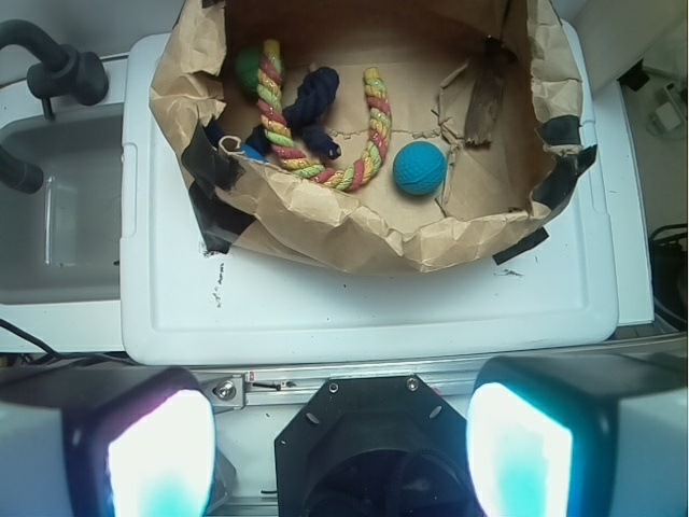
> please estimate depth for pixel (136, 340)
Tell me briefly.
Estimated at 29.7 cm.
> So how far away from us is pixel (503, 95) in this picture? Tell me briefly.
Close to 27.9 cm.
> If I'm looking through this camera, how far away is pixel (141, 79)? Tell me briefly.
About 31.5 cm from the camera.
> Give me the depth of pixel (374, 358). Tell me briefly.
Estimated at 28.7 cm.
> i need the depth for pixel (299, 170)
Tell me briefly.
It's about 27.9 cm away.
